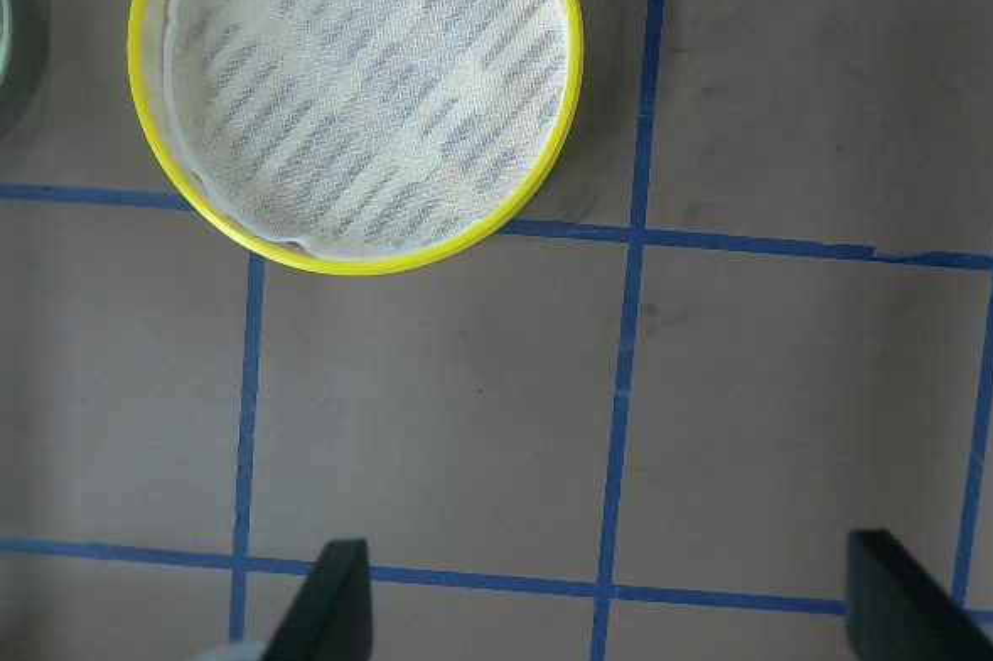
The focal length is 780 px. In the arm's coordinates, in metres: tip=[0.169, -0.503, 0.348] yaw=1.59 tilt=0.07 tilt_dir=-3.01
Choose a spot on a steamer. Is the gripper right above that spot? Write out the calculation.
Steamer: pixel (356, 66)
Going straight down, the gripper lands at: (568, 340)
Offset right in the image ≈ -0.110 m
Offset up in the image ≈ 0.157 m
Image right, in the arm's axes = (cos(yaw), sin(yaw)) = (cos(1.59), sin(1.59)) = (-0.019, 1.000)
Image up, in the arm's axes = (-sin(yaw), cos(yaw)) = (-1.000, -0.019)
Move = offset right × image right + offset up × image up = -0.110 × (-0.019, 1.000) + 0.157 × (-1.000, -0.019) = (-0.155, -0.113) m
Target = tip + move = (0.169, -0.503) + (-0.155, -0.113) = (0.014, -0.616) m
Distance to move = √((-0.155)² + (-0.113)²) = 0.192 m
Lined up (within 0.02 m)? 0.192 ≥ 0.02, so no
